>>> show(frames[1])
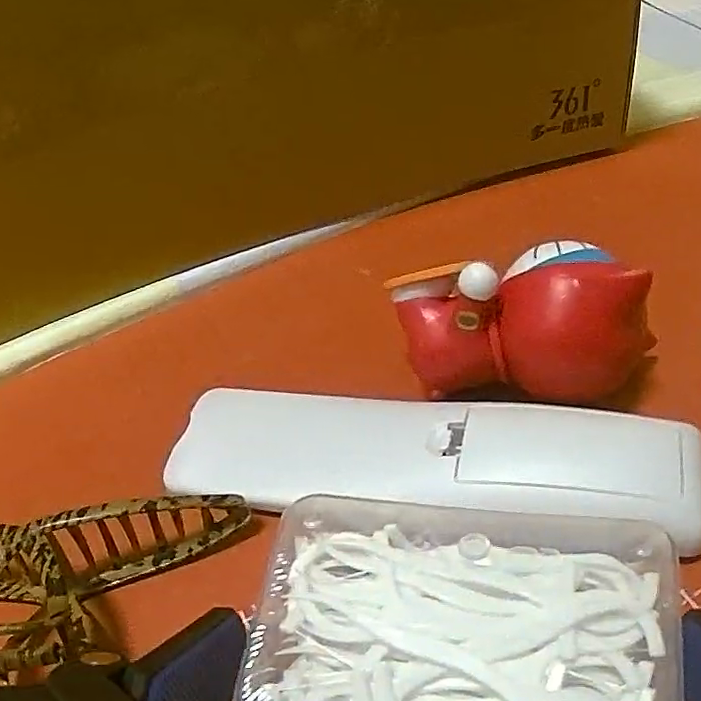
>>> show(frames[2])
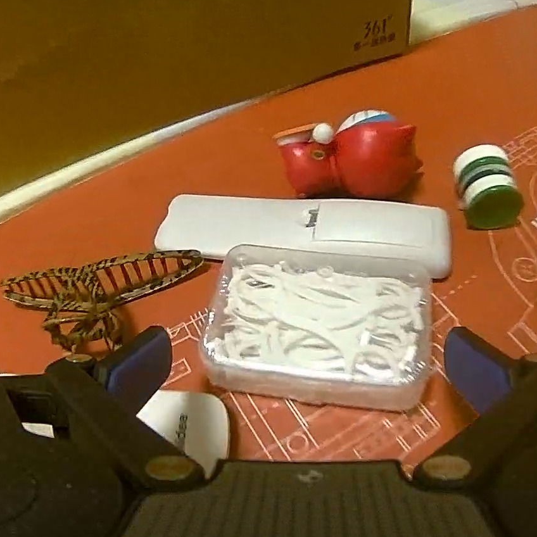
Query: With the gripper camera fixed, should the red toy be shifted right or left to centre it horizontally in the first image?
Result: left
